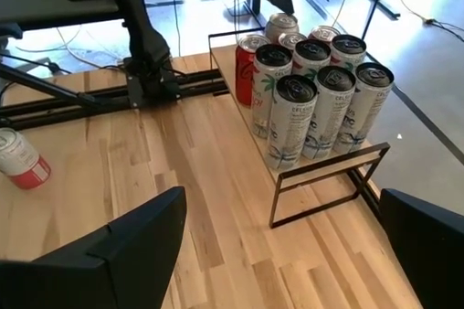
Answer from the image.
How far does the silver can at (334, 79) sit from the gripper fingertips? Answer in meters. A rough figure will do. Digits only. 0.33
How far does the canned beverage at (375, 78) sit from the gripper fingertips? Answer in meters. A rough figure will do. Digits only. 0.36
